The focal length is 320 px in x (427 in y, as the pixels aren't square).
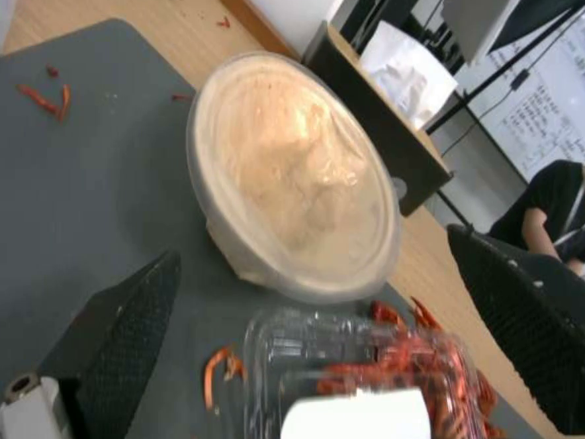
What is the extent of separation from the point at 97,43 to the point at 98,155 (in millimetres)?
90

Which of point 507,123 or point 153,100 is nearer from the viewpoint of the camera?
point 153,100

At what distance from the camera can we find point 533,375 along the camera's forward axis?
8.3cm

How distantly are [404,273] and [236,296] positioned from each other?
252 mm

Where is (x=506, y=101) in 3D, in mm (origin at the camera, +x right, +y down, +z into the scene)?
(1408, -583, 2149)

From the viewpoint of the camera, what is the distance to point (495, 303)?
9.6 cm

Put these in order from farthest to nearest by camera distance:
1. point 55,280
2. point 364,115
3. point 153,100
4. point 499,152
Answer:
point 499,152, point 364,115, point 153,100, point 55,280

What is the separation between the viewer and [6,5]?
0.530 ft

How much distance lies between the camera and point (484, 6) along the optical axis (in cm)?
96.5

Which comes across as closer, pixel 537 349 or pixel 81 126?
pixel 537 349

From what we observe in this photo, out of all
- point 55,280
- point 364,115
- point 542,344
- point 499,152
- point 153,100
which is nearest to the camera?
point 542,344

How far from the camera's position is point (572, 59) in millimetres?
1991

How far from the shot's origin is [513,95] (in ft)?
6.973

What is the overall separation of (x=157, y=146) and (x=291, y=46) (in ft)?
1.168

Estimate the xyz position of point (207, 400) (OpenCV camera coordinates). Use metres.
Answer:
(-0.042, 0.066, 0.157)

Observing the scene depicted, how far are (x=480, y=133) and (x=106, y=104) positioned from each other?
2763mm

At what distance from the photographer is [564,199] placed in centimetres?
157.3

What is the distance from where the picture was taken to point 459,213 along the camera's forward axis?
2764mm

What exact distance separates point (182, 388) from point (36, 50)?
182 millimetres

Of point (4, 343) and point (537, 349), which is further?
point (4, 343)

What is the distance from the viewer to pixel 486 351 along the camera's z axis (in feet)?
1.383

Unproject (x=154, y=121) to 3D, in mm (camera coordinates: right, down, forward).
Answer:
(-101, -54, 232)
